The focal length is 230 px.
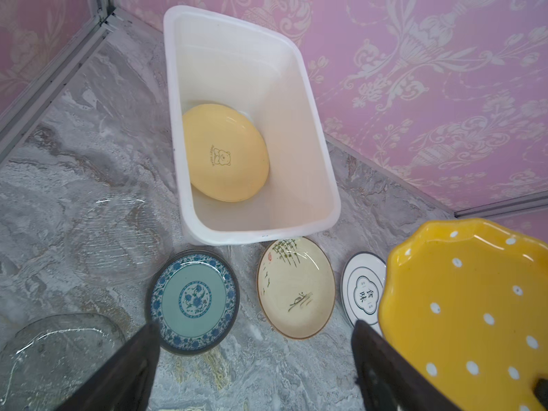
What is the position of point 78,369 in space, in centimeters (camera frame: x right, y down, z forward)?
(-26.4, 20.6, 29.2)

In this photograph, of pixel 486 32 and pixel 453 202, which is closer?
pixel 486 32

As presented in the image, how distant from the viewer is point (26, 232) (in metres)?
0.30

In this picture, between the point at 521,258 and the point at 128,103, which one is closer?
the point at 521,258

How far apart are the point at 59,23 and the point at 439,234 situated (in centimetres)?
68.3

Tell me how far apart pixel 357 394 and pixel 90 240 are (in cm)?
55.5

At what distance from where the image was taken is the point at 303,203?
41.5 centimetres

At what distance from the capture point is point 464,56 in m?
0.46

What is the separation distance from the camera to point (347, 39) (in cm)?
46.6

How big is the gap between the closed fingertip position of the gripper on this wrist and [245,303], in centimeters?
35.4

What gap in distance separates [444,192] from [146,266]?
893 millimetres

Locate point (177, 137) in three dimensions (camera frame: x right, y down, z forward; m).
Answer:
(-0.114, -0.075, 0.261)

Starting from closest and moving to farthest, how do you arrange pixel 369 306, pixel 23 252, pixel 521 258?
pixel 521 258 → pixel 23 252 → pixel 369 306

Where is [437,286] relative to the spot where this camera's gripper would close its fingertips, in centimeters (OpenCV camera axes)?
(14.8, 1.5, 11.7)

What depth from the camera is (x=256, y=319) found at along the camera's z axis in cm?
42.6

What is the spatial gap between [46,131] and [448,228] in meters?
0.56

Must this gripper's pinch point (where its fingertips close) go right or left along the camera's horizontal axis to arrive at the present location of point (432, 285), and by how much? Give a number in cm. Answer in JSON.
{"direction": "right", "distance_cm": 14.3}

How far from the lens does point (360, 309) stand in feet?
1.76

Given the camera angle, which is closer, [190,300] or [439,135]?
[190,300]

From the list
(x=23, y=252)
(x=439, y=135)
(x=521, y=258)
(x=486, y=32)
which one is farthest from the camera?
(x=439, y=135)

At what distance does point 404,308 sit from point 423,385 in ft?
0.49

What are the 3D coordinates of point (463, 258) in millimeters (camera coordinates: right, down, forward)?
(170, 45, 225)

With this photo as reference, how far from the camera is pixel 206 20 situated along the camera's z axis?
340 mm

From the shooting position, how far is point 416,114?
1.899 feet

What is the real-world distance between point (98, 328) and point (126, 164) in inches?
9.67

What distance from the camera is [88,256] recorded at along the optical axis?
0.33 meters

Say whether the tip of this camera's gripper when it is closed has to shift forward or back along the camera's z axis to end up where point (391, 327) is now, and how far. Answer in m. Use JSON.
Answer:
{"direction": "forward", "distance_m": 0.094}
